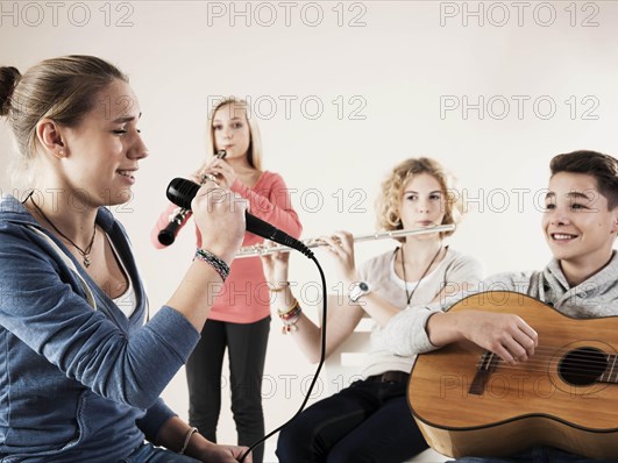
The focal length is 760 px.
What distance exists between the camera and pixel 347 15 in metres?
3.37

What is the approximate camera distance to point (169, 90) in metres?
3.46

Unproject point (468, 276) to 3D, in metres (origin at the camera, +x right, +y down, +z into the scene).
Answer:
(0.45, 0.13, 2.15)

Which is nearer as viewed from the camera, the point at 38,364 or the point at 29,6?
the point at 38,364

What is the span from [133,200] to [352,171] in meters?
1.00

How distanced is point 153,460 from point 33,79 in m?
0.62

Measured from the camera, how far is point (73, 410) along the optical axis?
3.58ft

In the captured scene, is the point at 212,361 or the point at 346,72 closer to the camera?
the point at 212,361

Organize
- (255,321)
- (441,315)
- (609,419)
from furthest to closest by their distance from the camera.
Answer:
(255,321) > (441,315) > (609,419)

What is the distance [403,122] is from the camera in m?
3.34

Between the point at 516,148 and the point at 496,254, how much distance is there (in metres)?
0.47

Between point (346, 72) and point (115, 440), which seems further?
point (346, 72)

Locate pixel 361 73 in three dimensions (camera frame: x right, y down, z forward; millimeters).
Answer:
(233, -702, 3364)

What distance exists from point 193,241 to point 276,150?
55 cm

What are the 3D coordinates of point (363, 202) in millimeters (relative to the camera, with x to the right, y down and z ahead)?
(244, -127, 3375)

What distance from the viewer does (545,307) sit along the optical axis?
169 centimetres

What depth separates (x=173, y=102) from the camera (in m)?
3.46

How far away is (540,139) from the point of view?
127 inches

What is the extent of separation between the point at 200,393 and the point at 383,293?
2.31 ft

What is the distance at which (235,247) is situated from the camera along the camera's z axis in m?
1.10

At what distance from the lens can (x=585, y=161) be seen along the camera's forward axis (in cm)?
181

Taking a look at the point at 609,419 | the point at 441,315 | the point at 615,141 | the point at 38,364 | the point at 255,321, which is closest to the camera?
the point at 38,364

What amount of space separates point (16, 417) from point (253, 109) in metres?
2.49
